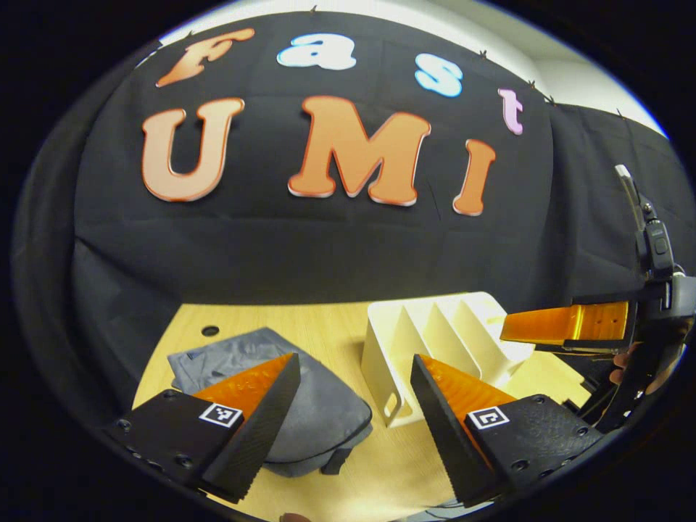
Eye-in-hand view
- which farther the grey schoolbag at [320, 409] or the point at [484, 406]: grey schoolbag at [320, 409]
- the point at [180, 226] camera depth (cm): 51
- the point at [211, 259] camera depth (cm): 59
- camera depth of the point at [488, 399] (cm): 7
